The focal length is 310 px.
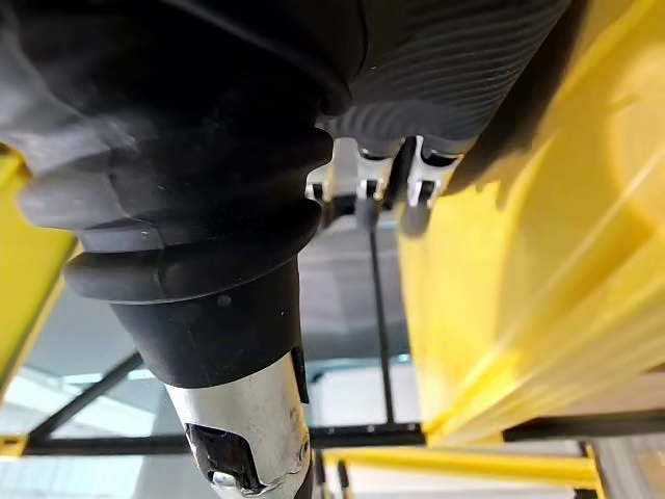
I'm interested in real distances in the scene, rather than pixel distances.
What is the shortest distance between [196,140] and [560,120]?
0.098m

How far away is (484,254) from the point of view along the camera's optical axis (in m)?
0.130

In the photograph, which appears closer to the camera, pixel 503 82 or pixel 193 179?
pixel 193 179

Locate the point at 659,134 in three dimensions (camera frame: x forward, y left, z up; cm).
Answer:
(6.5, -7.1, 2.7)

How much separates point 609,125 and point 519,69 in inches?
1.02

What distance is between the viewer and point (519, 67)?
7.5cm

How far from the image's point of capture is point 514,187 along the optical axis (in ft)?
0.356

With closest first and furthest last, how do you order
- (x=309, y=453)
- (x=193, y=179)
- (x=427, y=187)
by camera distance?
(x=193, y=179), (x=309, y=453), (x=427, y=187)

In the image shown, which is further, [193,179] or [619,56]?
[619,56]

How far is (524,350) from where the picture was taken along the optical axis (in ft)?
0.386

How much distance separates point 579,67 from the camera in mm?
81

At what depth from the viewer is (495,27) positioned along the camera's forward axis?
63mm

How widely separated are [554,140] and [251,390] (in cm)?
10.9

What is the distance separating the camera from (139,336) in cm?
6.7

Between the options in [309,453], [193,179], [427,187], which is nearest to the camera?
[193,179]

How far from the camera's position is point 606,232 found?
0.079m

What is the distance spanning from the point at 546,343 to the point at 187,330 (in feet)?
0.365

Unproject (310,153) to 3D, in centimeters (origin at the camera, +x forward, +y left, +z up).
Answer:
(6.0, 0.3, 2.1)

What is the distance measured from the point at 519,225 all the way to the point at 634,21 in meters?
0.059

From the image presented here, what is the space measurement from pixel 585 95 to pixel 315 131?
74mm

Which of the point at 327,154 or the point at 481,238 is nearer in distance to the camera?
the point at 327,154

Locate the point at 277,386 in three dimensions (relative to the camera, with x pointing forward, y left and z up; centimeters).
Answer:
(7.8, 1.2, -3.1)

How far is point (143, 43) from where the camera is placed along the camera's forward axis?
0.038 m
